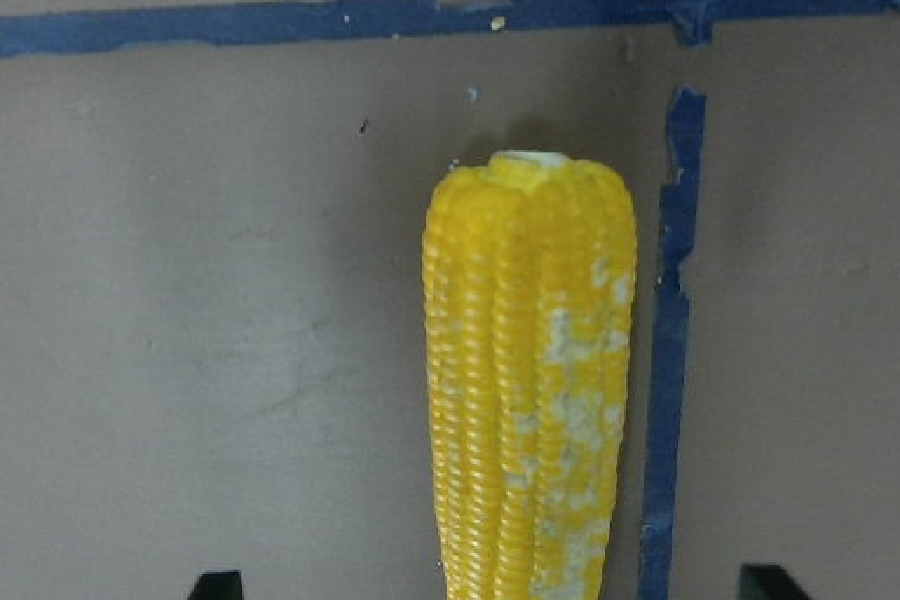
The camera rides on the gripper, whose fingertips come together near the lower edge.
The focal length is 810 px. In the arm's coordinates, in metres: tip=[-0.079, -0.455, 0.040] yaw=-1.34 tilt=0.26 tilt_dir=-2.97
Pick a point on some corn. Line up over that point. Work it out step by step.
Corn: pixel (527, 272)
Spot straight below the gripper: (473, 456)
Gap right in the picture: about 0.011 m
Gap up in the picture: about 0.052 m
Picture right, in the arm's axes = (cos(yaw), sin(yaw)) = (cos(-1.34), sin(-1.34)) = (0.229, -0.973)
Picture up, in the arm's axes = (-sin(yaw), cos(yaw)) = (0.973, 0.229)
Move = gap right * picture right + gap up * picture up = 0.011 * (0.229, -0.973) + 0.052 * (0.973, 0.229) = (0.053, 0.001) m
Goal = tip + move = (-0.079, -0.455) + (0.053, 0.001) = (-0.026, -0.454) m
Length of the move = sqrt(0.053^2 + 0.001^2) = 0.053 m
Lined up before moving (within 0.02 m)? 0.053 >= 0.02, so no
